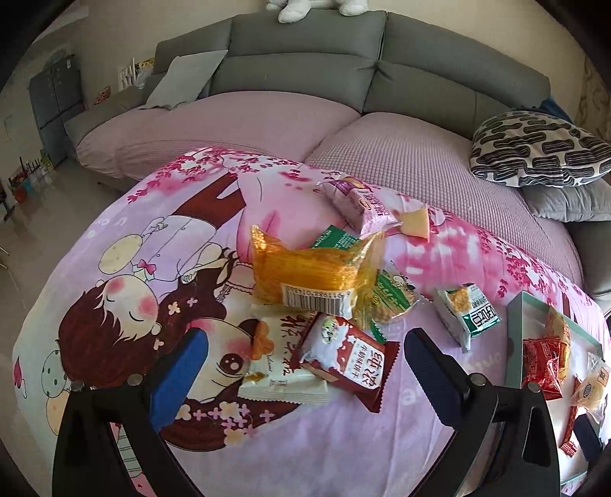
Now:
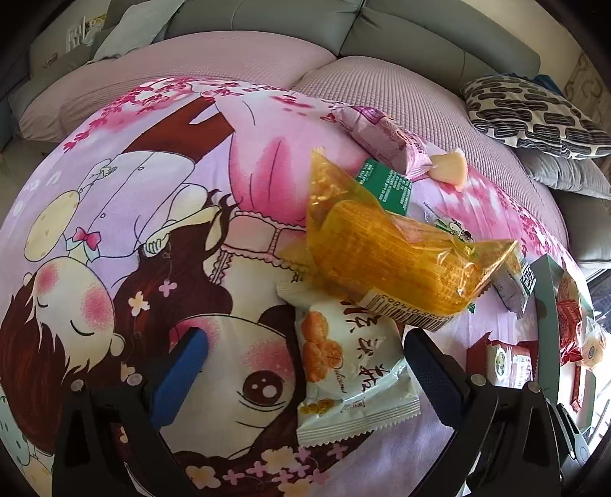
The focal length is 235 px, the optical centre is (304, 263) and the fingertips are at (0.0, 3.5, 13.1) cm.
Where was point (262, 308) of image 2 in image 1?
[242, 319]
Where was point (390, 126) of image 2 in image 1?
[355, 196]
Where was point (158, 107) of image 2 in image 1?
[197, 178]
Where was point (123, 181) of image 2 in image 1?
[172, 235]
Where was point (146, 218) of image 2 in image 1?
[184, 261]
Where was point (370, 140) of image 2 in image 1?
[343, 208]
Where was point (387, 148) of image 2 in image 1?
[353, 214]
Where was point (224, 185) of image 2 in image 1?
[232, 245]
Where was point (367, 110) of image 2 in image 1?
[341, 184]
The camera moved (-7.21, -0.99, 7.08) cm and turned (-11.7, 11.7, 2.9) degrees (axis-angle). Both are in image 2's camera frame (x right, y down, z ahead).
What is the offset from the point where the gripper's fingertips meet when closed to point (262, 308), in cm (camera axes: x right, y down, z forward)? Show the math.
In image 1: (242, 319)
Lens distortion: small
With the camera's turn undone = (242, 319) rotated by (11.7, -11.7, -2.9) degrees = (192, 277)
Disparity in x = 192 - 262 = -70 px
Pixels from centre = 192 - 304 = -112 px
Depth = (focal length · move right - pixels from centre · move ahead) / disparity = (235 · (-7.21) - (-112) · 7.08) / (-70) = (-1694.35 - (-792.96)) / (-70) = -901.39 / (-70) = 12.9 cm
Right of the camera = (x - centre x) · depth / focal length = (262 - 304) · 12.9 / 235 = -2.3 cm
Down from the camera = (y - centre y) · depth / focal length = (308 - 263) · 12.9 / 235 = 2.5 cm
Offset = (right, down, depth) - fingertips = (-2.3, 2.5, 12.9) - (0.0, 3.5, 13.1) = (-2.3, -1.0, -0.2) cm
Between the fingers? maybe
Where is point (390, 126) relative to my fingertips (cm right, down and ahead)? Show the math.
In image 1: (355, 196)
Lens distortion: too large to triangulate
Estimated depth ≈ 16.8 cm
Right of the camera ≈ 7.4 cm
Down from the camera ≈ -11.8 cm
Offset = (right, down, depth) - fingertips = (7.4, -11.8, 16.8) - (0.0, 3.5, 13.1) = (7.4, -15.3, 3.7) cm
Between the fingers? no
